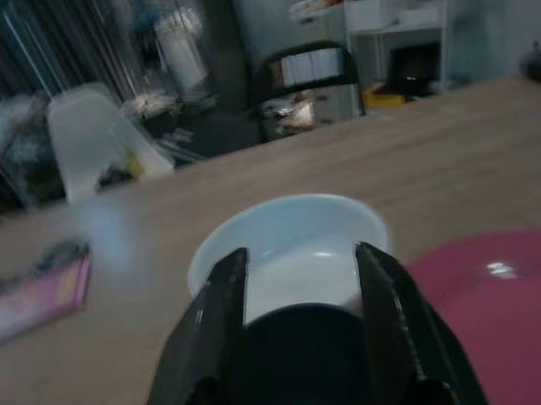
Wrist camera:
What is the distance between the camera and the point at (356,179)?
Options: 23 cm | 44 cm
44 cm
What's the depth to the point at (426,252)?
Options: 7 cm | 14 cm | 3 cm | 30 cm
30 cm
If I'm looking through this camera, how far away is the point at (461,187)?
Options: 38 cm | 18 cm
38 cm
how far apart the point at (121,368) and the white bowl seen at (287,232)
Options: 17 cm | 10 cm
17 cm
